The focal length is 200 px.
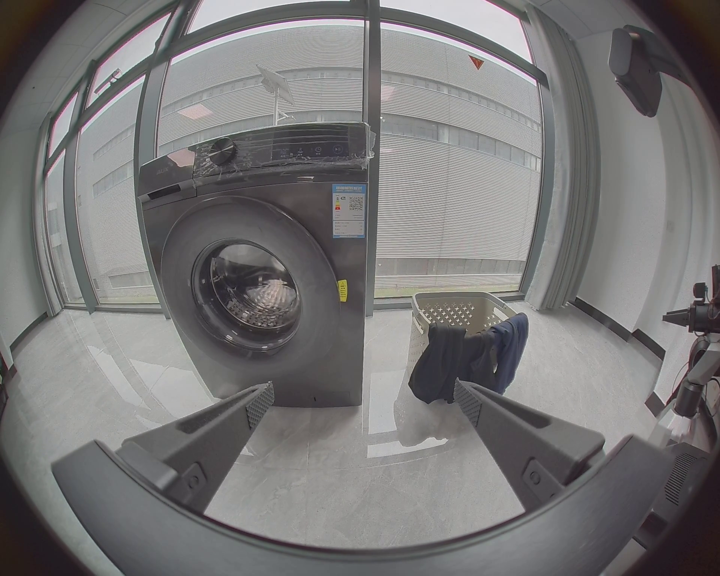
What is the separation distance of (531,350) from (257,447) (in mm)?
1376

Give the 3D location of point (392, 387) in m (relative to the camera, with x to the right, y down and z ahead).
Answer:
(0.135, 0.403, 0.728)

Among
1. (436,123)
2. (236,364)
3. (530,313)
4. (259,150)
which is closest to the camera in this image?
(259,150)

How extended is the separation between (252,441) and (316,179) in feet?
2.542

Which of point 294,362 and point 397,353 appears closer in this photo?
point 294,362

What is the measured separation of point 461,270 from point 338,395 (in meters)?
1.229

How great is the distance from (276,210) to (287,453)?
2.218ft

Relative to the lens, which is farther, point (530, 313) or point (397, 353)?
point (530, 313)

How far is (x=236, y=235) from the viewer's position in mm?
370

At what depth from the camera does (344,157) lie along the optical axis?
32.0cm

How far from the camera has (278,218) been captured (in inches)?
13.46

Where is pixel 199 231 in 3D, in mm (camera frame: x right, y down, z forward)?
(-362, -129, 357)

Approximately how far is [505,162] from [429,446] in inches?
68.19

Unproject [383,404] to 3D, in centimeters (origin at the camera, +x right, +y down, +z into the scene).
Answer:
(8.9, 43.3, 65.9)

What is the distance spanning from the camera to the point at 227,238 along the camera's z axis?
37.1 cm

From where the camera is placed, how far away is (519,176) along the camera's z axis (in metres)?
1.094

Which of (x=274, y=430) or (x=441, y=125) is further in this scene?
(x=441, y=125)

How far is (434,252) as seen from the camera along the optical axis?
1272 millimetres

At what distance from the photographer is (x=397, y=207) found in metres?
1.128

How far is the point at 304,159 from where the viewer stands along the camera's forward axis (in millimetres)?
315

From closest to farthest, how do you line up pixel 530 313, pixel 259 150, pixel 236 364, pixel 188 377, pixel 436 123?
1. pixel 259 150
2. pixel 236 364
3. pixel 188 377
4. pixel 436 123
5. pixel 530 313

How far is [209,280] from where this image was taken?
45.9cm

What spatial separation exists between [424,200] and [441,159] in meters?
0.291
